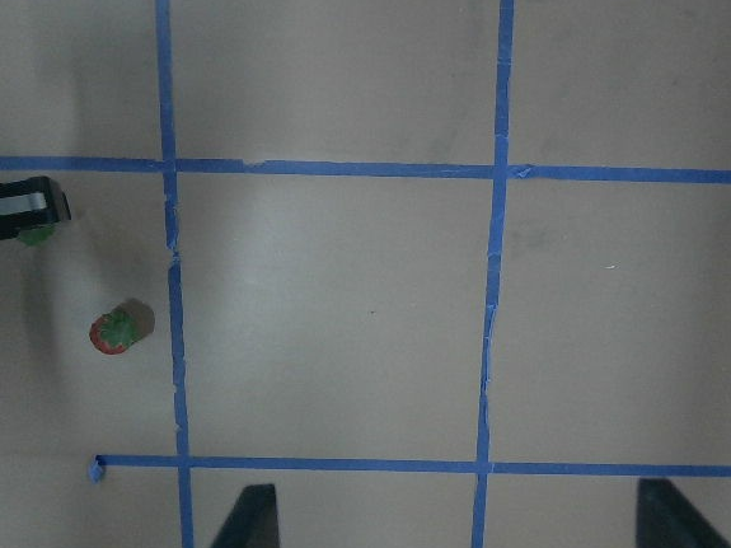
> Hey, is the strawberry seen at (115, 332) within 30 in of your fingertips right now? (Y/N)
Y
